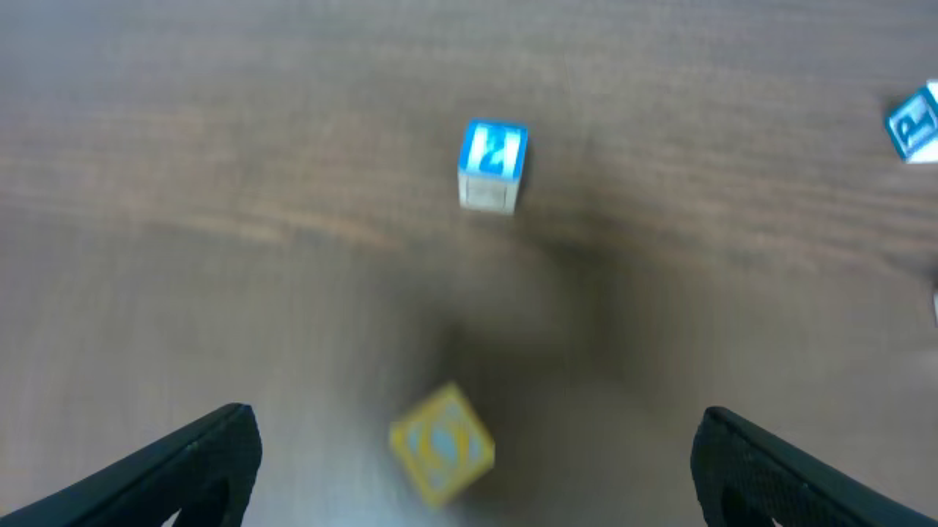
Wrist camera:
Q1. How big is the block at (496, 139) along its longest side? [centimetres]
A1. 4.4 cm.

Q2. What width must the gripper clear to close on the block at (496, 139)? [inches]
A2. 1.2 in.

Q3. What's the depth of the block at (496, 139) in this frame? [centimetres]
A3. 22.7 cm.

